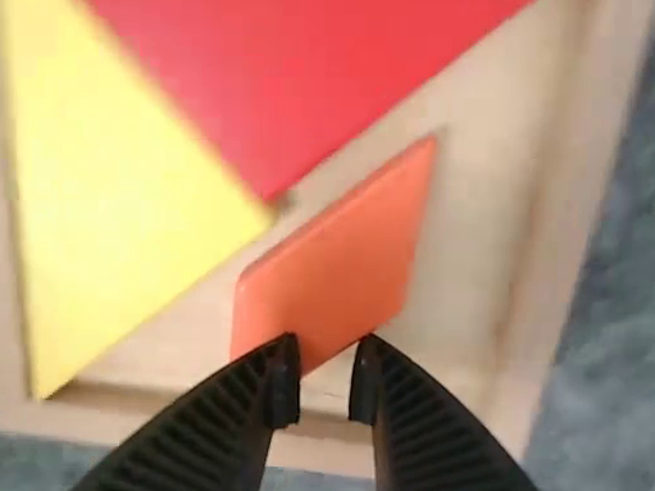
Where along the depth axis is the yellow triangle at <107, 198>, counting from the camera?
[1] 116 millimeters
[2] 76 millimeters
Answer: 1
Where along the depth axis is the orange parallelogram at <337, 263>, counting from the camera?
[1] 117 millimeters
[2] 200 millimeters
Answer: 1
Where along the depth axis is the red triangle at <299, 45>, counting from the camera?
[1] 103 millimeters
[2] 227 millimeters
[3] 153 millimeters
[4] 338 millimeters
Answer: 1
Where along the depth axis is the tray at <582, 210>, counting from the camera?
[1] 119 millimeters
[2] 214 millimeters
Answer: 1
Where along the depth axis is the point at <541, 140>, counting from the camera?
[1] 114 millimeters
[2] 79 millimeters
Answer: 1
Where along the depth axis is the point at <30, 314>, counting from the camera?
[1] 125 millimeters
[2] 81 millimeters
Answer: 1
